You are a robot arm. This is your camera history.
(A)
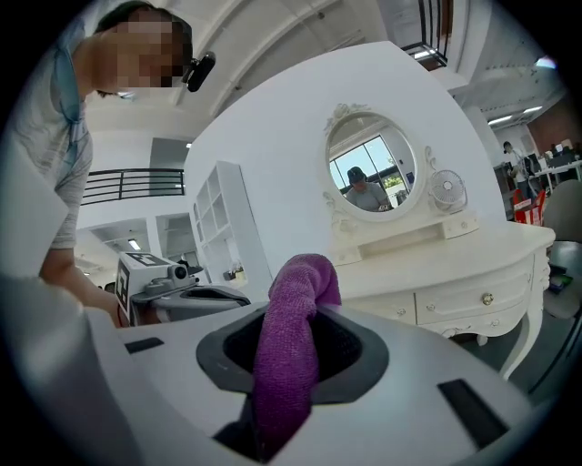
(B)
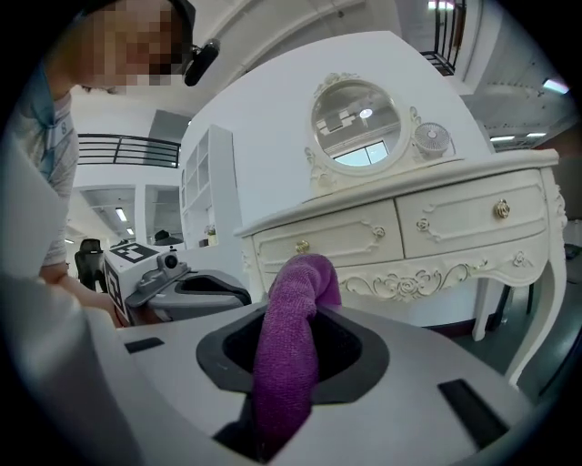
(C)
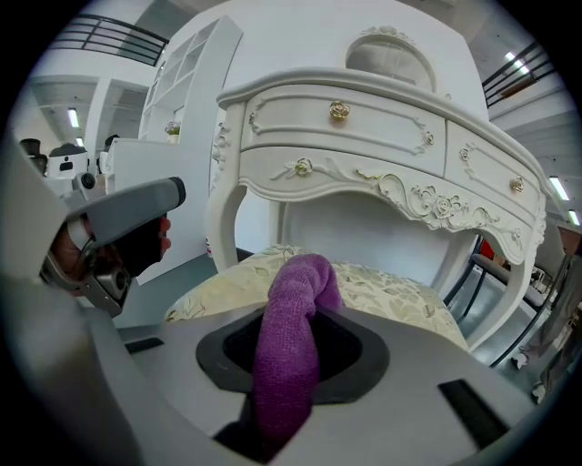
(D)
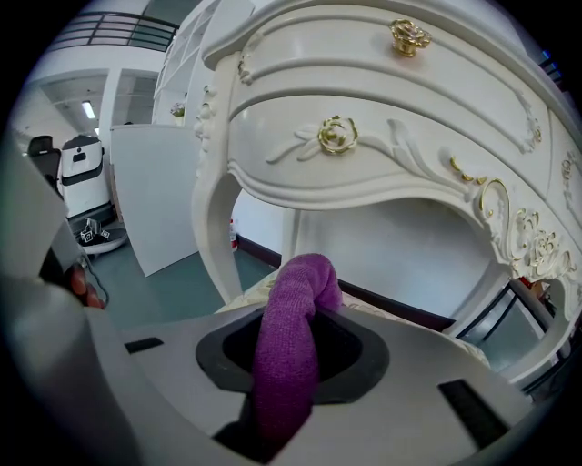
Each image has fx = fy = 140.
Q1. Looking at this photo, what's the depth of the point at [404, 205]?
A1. 41.9 cm

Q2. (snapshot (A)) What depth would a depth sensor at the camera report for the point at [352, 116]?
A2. 59.9 cm

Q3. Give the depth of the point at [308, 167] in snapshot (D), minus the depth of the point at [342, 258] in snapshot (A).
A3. -58.6 cm

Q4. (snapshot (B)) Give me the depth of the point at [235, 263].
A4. 107.3 cm

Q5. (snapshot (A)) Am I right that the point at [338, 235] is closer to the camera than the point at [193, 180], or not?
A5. Yes

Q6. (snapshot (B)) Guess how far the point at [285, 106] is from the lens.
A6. 79.2 cm

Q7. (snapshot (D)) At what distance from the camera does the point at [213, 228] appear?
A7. 22.9 cm

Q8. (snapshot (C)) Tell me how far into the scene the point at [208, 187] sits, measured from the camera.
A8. 85.9 cm

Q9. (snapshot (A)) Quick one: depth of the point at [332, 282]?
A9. 11.4 cm

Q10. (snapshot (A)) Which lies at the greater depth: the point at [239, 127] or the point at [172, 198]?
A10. The point at [172, 198]

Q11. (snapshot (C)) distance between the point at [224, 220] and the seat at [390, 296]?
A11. 36.4 cm

